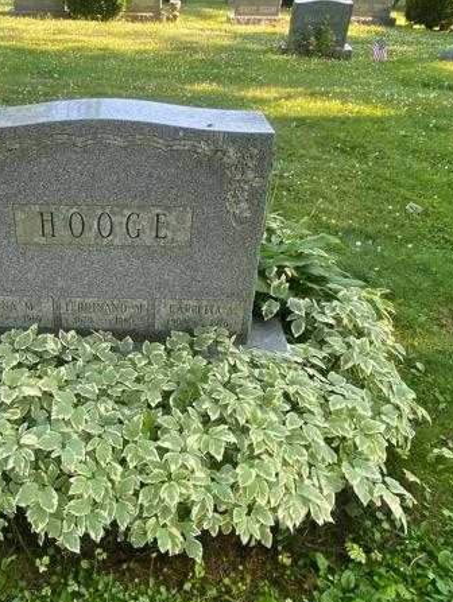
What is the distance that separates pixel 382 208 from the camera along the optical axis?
6.11 metres

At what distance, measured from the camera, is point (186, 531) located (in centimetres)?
249

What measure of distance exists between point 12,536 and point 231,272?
5.55 feet

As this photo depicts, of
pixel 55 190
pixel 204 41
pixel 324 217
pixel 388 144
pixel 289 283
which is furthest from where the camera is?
pixel 204 41

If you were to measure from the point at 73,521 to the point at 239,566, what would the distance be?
2.42 feet

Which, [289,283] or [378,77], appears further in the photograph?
[378,77]

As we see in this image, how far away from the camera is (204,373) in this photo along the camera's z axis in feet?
9.98

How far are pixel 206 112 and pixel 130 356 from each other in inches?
52.8

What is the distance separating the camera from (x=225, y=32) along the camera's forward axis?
54.4 feet

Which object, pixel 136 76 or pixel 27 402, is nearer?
pixel 27 402

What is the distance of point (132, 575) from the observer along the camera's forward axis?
249 centimetres

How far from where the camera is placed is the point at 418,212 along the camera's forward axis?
19.9 feet

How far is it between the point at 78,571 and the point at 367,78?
11036 mm

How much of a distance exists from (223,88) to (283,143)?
288 centimetres

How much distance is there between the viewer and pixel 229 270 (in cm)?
327

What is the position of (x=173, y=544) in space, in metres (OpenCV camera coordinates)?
(-0.23, 0.96, 2.41)

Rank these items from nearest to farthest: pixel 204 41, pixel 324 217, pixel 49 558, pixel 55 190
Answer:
pixel 49 558
pixel 55 190
pixel 324 217
pixel 204 41

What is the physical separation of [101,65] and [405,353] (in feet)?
29.7

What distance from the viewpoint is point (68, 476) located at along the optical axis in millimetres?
2523

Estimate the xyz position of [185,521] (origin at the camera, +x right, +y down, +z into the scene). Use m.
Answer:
(-0.19, 0.90, 2.50)

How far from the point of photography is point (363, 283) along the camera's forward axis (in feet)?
14.6

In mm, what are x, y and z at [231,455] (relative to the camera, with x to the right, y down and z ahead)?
(-3, 698, 2801)

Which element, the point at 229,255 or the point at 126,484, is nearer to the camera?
the point at 126,484
